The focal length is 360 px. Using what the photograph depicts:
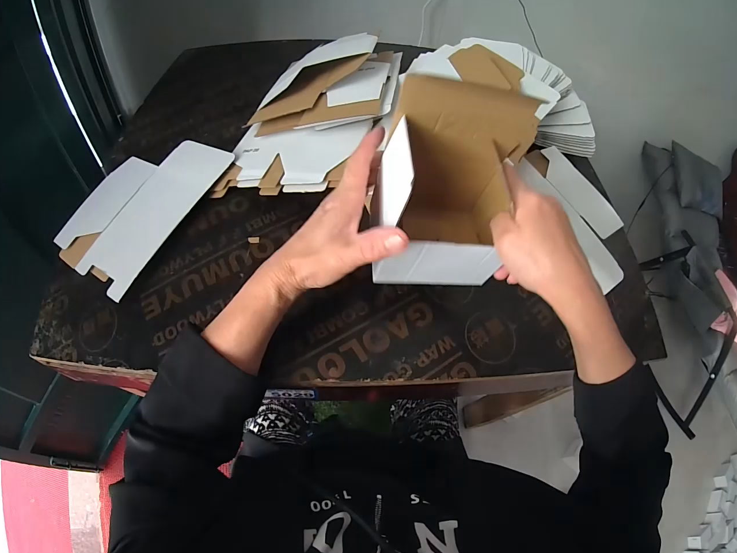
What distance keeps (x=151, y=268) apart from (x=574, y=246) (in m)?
0.450

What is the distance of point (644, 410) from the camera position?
23.7 cm

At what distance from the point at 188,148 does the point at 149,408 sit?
37.7 cm

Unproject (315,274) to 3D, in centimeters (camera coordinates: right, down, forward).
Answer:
(-4.1, -0.2, 27.3)

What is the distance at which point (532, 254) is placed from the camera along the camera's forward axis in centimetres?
24.6

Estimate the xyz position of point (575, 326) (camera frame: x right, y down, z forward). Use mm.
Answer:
(159, 36, 237)

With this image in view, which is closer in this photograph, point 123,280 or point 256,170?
point 123,280

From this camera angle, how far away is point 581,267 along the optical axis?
0.235 metres

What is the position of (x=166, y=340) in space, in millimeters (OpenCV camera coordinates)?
(-221, 66, 337)

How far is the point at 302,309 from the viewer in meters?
0.381

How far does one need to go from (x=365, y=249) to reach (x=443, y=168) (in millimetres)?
137

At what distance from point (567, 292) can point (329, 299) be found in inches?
9.69

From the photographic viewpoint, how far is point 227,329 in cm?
27.9

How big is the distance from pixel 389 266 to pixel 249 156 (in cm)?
27.3

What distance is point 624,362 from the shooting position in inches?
9.19

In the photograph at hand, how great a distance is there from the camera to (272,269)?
28.4 centimetres

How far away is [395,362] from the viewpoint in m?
0.359

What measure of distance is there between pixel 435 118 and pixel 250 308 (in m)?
0.215

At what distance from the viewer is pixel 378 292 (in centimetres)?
39.6
